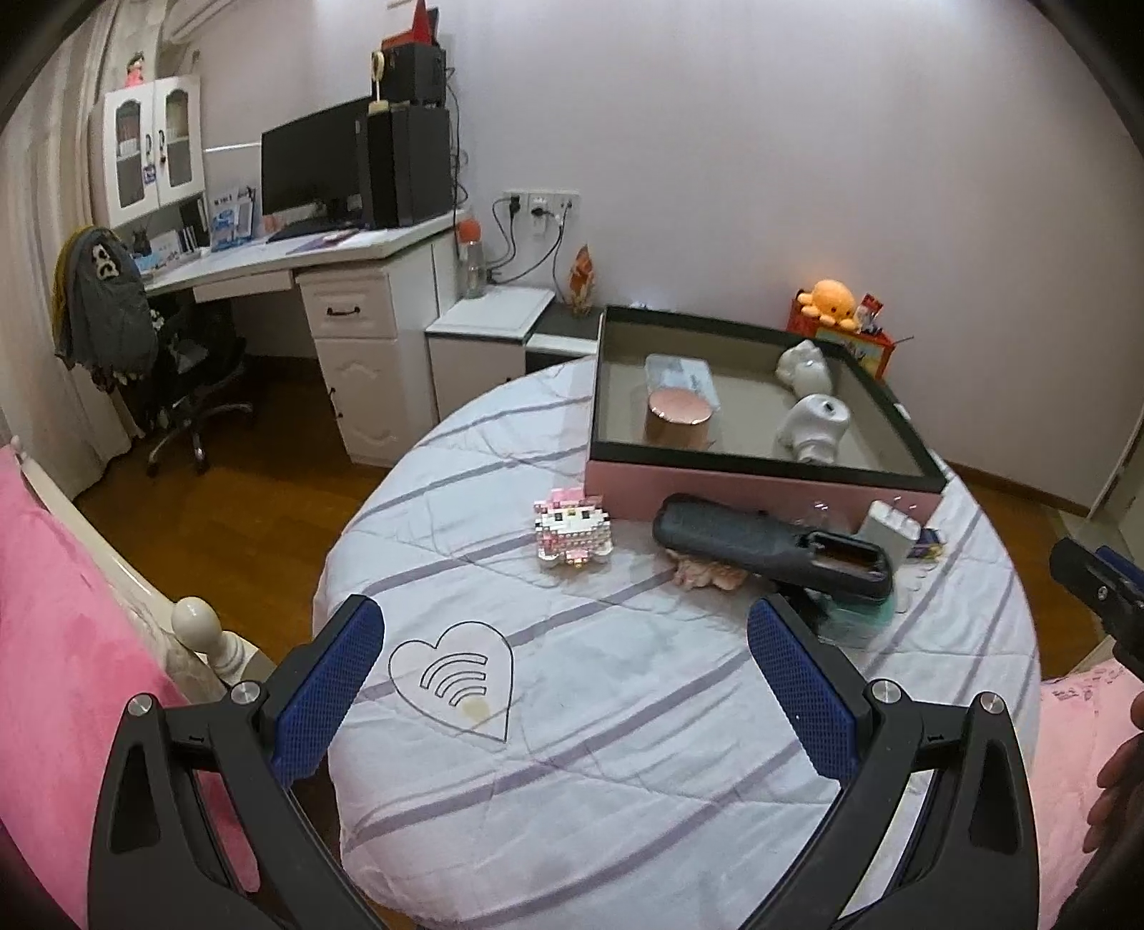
Does the pink block toy fit in 3.3 inches of space side to side? Return a boolean.
True
Who is nearer to the camera, the white bedpost or the pink block toy?
The pink block toy
What's the z-distance of the pink box from the camera?
Approximately 10.1 inches
